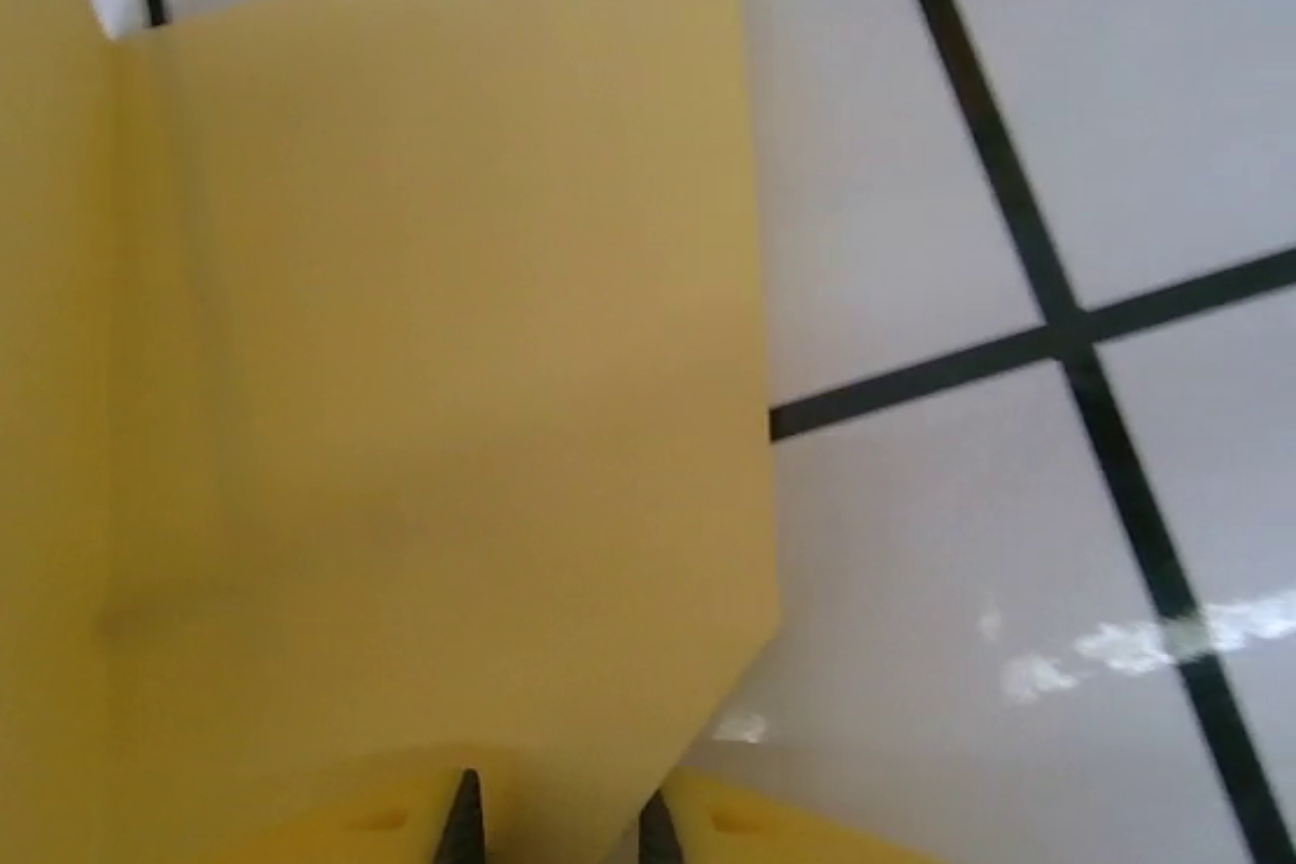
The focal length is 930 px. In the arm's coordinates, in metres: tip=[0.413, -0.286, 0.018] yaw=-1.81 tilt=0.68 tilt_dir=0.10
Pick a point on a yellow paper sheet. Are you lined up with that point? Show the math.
Yellow paper sheet: at (446, 455)
Spot straight below the gripper: (578, 802)
Error right in the picture ≈ -0.015 m
Error up in the picture ≈ 0.040 m
Picture right, in the arm's axes = (cos(yaw), sin(yaw)) = (cos(-1.81), sin(-1.81)) = (-0.237, -0.972)
Picture up, in the arm's axes = (-sin(yaw), cos(yaw)) = (0.972, -0.237)
Move = error right × picture right + error up × picture up = -0.015 × (-0.237, -0.972) + 0.040 × (0.972, -0.237) = (0.042, 0.005) m
Goal = tip + move = (0.413, -0.286) + (0.042, 0.005) = (0.455, -0.281) m
Length of the move = √(0.042² + 0.005²) = 0.042 m
Lined up (within 0.02 m)? 0.042 ≥ 0.02, so no
